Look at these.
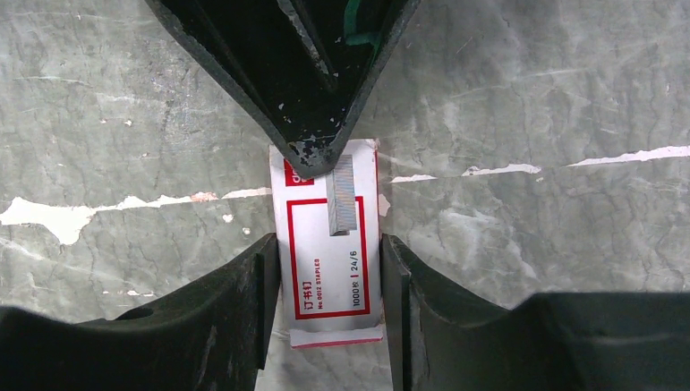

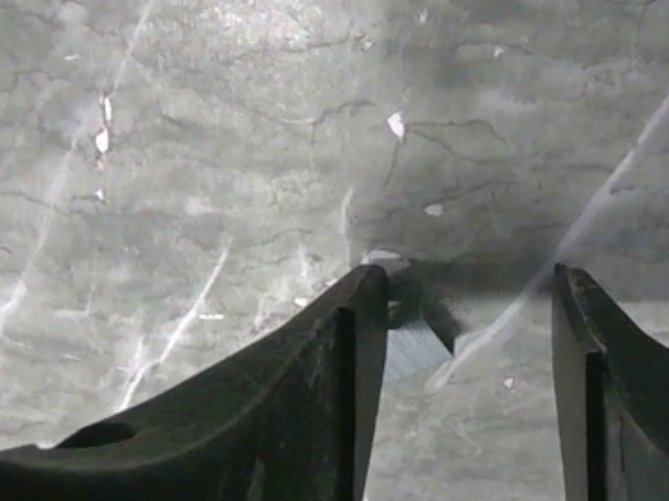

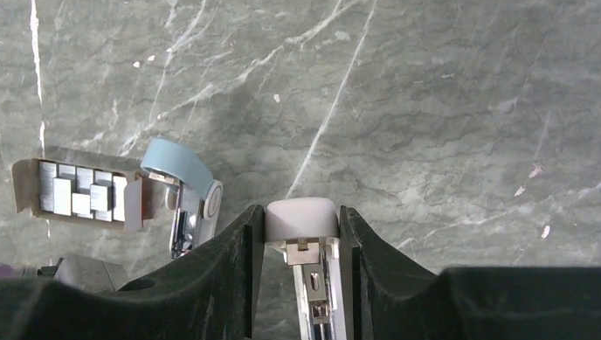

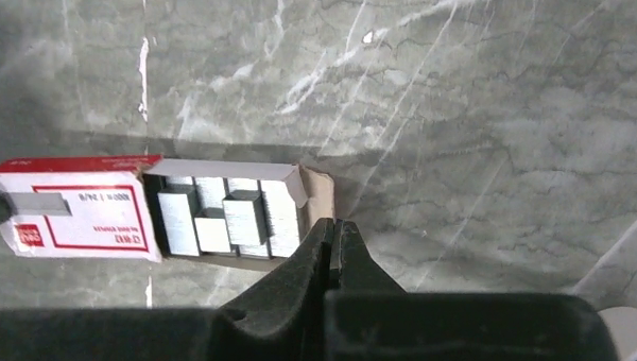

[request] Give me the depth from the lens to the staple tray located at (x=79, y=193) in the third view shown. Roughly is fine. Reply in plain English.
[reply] In camera coordinates, the staple tray located at (x=79, y=193) in the third view shown has a depth of 10 in.
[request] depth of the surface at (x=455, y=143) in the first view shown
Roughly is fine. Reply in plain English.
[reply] The depth at the surface at (x=455, y=143) in the first view shown is 6 in.
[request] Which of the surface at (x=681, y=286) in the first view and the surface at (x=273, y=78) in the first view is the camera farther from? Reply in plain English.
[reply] Checking the surface at (x=681, y=286) in the first view against the surface at (x=273, y=78) in the first view, the farther from the camera turns out to be the surface at (x=681, y=286) in the first view.
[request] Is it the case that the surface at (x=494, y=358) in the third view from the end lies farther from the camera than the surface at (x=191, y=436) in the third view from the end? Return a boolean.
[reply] true
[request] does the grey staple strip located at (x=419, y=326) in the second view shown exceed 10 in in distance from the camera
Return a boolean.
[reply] false
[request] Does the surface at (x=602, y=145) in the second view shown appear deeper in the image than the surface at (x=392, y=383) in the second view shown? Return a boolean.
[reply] false
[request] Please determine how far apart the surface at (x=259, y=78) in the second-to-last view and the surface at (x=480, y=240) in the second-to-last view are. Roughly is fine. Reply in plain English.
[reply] The distance from the surface at (x=259, y=78) in the second-to-last view to the surface at (x=480, y=240) in the second-to-last view is 7 in.
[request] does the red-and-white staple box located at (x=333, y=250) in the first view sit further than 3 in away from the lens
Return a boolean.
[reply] true
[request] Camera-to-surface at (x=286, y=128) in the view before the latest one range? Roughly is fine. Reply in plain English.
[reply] The distance between the lens and the surface at (x=286, y=128) in the view before the latest one is 10 in.
